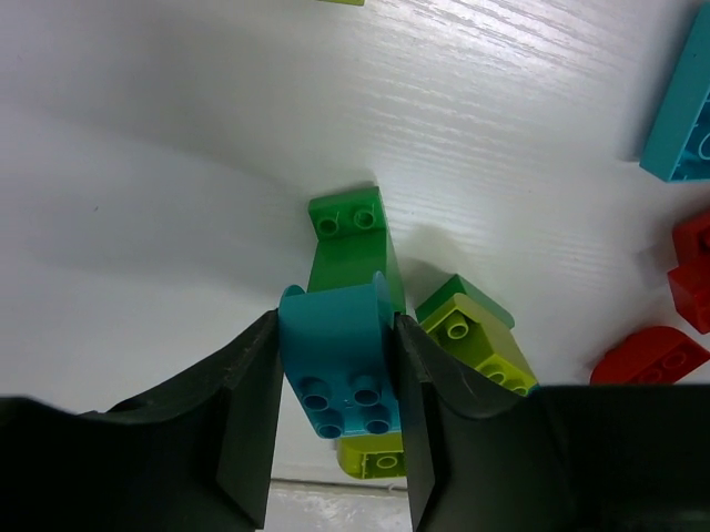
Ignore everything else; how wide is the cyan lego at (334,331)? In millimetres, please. 31 mm.
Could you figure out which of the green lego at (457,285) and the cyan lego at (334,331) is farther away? The green lego.
